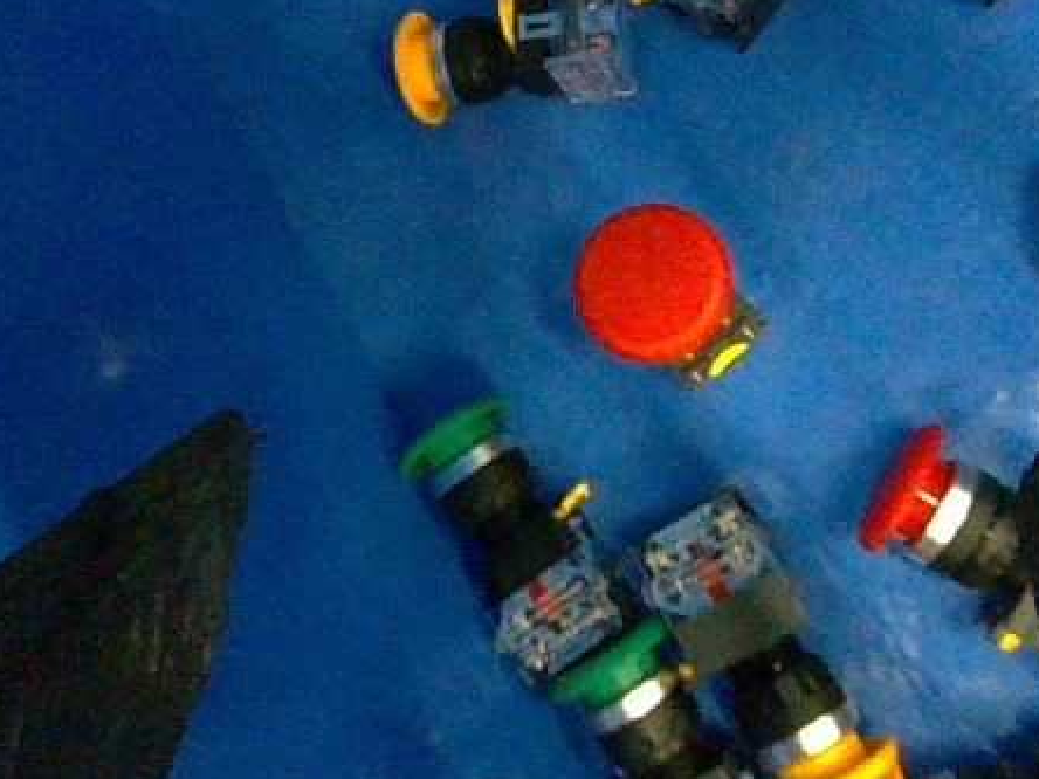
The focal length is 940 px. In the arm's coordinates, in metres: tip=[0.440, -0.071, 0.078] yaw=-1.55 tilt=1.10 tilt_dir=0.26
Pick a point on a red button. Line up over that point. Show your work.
Red button: at (654, 277)
Where the gripper would land: (849, 652)
Error right in the image: about -0.021 m
Error up in the image: about 0.068 m
Image right, in the arm's axes = (cos(yaw), sin(yaw)) = (cos(-1.55), sin(-1.55)) = (0.021, -1.000)
Image up, in the arm's axes = (-sin(yaw), cos(yaw)) = (1.000, 0.021)
Move = error right * image right + error up * image up = -0.021 * (0.021, -1.000) + 0.068 * (1.000, 0.021) = (0.068, 0.022) m
New position = tip + move = (0.440, -0.071) + (0.068, 0.022) = (0.508, -0.049) m
Distance to move = sqrt(0.068^2 + 0.022^2) = 0.071 m
Already lined up (within 0.02 m)? 0.071 >= 0.02, so no
